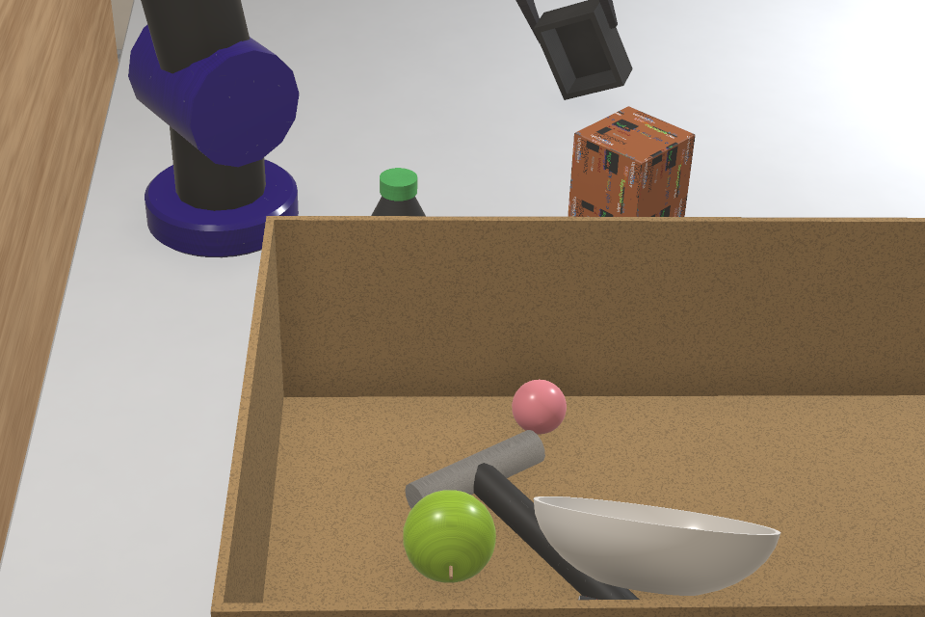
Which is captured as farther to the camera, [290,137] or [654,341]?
[290,137]

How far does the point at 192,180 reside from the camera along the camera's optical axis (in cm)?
134.3

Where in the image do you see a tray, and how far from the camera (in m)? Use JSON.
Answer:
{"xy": [582, 49], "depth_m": 1.616}

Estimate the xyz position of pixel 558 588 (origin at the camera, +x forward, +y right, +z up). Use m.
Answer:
(1.013, 0.066, -0.194)

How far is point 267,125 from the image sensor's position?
1313 mm

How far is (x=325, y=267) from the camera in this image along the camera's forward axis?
1.11 meters

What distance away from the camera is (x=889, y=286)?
1.14 meters

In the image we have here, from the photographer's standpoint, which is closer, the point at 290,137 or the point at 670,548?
the point at 670,548

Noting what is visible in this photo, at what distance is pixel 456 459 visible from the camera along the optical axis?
1.12 m

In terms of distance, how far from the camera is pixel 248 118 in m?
1.30

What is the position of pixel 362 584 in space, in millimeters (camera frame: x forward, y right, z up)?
(1011, -69, -191)

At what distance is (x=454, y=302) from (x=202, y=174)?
328 mm

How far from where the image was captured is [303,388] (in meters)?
1.18

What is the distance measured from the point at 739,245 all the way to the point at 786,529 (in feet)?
0.71

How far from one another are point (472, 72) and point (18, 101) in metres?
0.57

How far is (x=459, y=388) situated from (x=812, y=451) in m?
0.28

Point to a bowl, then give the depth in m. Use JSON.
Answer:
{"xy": [653, 545], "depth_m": 0.886}

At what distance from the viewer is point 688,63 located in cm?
172.9
